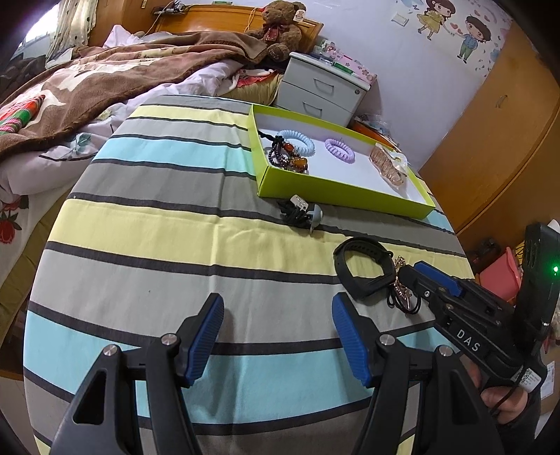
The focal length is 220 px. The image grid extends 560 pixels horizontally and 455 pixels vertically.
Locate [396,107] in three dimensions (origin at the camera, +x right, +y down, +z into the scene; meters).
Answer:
(0.777, -0.869, 1.047)

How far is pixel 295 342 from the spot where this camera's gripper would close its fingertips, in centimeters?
3.5

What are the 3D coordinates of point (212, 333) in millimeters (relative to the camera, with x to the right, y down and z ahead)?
(-31, 45, 94)

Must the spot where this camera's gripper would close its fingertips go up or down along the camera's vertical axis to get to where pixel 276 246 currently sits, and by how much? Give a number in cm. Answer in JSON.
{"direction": "up", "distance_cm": 3.0}

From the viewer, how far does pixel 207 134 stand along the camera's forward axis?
228 mm

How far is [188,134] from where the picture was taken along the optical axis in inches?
8.56

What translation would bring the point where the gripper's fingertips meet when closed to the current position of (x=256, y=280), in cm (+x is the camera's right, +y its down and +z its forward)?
(-1.4, -0.7, 1.7)

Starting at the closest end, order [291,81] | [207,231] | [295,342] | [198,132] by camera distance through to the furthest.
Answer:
[295,342] < [207,231] < [198,132] < [291,81]

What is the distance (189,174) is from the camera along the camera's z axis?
0.598ft

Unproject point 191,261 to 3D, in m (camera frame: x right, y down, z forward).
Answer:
(-0.058, 0.014, 0.139)

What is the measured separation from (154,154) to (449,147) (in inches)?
57.51

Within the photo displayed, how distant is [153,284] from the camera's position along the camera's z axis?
121 mm

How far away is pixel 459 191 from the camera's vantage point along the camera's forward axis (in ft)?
2.364

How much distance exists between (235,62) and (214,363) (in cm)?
98.2

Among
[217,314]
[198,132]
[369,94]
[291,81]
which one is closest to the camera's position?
[217,314]

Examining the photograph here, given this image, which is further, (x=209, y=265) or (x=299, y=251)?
(x=299, y=251)

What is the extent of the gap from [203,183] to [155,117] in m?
0.158

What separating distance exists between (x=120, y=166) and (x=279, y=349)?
21.2cm

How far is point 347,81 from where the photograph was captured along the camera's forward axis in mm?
735

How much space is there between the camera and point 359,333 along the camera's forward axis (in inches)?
3.20

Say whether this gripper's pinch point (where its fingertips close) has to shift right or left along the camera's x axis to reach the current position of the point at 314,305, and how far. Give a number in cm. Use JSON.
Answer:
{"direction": "right", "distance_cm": 2.7}

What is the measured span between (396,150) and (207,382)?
4.485ft

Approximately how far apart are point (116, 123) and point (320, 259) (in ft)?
1.492

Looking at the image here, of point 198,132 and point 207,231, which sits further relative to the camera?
point 198,132

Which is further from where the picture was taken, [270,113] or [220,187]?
[270,113]

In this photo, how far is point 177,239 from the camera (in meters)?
0.144

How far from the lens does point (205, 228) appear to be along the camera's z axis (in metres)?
0.157
